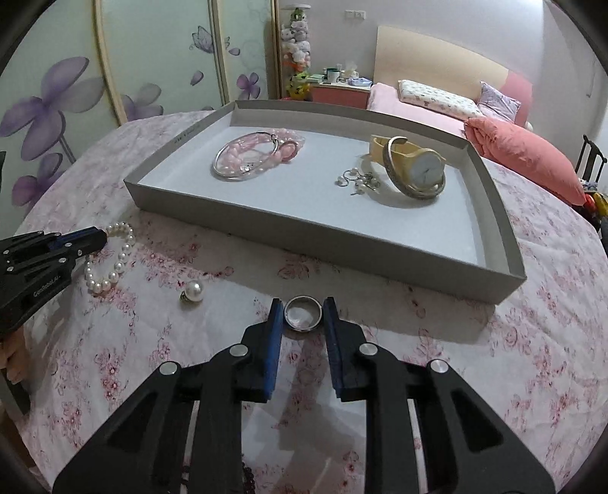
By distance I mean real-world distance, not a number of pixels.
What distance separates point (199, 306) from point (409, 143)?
0.739ft

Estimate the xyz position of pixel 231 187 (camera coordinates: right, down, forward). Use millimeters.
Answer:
(-65, -54, 202)

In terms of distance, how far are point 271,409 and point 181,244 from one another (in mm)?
131

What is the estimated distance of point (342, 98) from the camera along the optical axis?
5.045 ft

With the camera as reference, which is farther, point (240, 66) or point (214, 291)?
point (240, 66)

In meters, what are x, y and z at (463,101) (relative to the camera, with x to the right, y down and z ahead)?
(1.218, -1.111, 1.214)

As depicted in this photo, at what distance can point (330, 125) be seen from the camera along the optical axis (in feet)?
0.872

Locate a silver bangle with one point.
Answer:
(250, 160)

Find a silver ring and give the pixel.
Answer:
(303, 312)

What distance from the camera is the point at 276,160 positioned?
0.711 ft

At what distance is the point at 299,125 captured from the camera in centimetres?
27.5

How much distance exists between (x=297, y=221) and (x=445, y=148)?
0.765 ft

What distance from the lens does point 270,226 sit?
5.46 inches

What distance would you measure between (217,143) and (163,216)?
0.130 metres

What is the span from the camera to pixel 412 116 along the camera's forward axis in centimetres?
111.4

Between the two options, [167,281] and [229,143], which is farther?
[229,143]

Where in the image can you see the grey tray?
(383, 234)

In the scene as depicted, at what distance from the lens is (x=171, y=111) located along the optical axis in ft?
3.066

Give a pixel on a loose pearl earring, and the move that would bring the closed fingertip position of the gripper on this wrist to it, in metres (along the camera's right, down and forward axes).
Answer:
(193, 292), offset (-0.067, -0.009, 0.000)

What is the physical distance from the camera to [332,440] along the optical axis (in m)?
0.084

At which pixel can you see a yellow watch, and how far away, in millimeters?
(417, 171), 175 millimeters

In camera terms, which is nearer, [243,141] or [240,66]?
[243,141]
